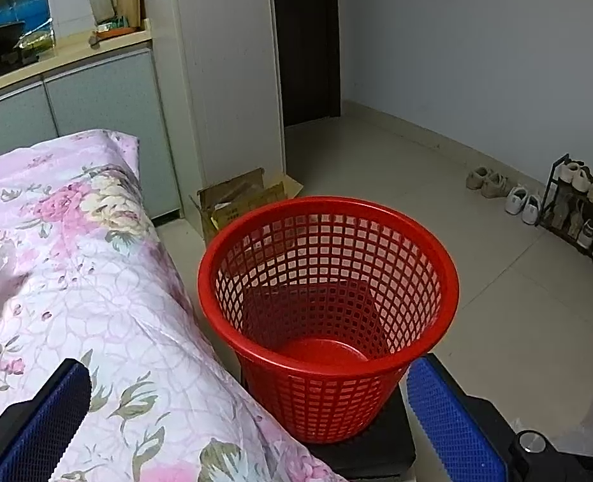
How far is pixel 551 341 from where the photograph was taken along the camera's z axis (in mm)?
1015

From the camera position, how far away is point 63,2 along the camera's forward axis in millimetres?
1252

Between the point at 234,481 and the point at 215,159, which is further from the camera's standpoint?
the point at 215,159

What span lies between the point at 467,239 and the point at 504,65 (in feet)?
2.92

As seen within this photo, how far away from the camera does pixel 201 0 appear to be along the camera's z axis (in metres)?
0.93

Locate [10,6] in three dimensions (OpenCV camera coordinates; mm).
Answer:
(-1167, -1029, 1106)

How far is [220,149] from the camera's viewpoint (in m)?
1.22

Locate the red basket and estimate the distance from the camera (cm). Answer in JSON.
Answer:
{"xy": [326, 305], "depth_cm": 44.3}

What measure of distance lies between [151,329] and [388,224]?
0.24 metres

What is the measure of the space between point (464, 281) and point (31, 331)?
127.4 centimetres

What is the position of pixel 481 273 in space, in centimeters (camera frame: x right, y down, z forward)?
(65.3, 10.7, 127.2)

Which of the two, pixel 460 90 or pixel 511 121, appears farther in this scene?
pixel 460 90

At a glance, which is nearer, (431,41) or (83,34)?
(83,34)

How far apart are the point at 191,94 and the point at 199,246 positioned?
0.57 m

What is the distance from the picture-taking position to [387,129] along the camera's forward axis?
91.44 inches

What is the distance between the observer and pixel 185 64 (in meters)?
1.00

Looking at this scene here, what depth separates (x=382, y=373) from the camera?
0.23 m

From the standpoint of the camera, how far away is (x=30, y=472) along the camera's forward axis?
0.06 meters
